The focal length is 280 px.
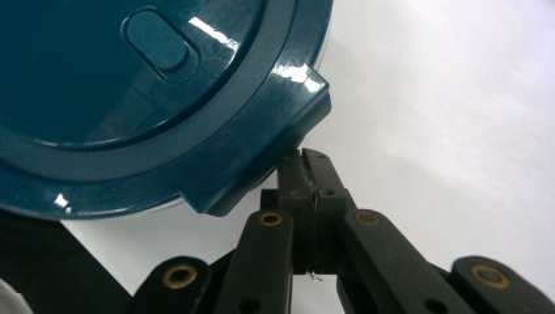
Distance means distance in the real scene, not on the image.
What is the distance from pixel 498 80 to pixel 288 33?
11.9cm

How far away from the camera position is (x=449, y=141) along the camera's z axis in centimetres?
14.1

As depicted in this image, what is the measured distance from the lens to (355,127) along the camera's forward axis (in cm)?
14.6

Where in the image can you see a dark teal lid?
(131, 98)

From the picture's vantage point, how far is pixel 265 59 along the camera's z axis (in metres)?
0.092

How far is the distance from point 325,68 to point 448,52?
0.210 feet

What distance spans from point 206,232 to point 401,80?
0.129 meters

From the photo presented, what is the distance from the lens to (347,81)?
0.492 ft

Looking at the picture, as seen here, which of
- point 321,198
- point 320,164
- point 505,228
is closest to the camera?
point 321,198

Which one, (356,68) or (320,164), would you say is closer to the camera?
(320,164)

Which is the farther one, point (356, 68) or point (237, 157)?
point (356, 68)

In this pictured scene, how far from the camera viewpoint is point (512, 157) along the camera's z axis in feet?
0.449

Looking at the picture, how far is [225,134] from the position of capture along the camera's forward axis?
3.52 inches

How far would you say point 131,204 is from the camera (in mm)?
89

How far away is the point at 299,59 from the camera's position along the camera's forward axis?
90mm

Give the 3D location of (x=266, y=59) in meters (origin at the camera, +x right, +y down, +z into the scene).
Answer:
(-0.003, -0.032, 0.092)

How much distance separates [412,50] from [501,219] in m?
0.094

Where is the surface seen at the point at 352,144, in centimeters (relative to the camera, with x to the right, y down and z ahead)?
(3.9, -0.7, 14.5)
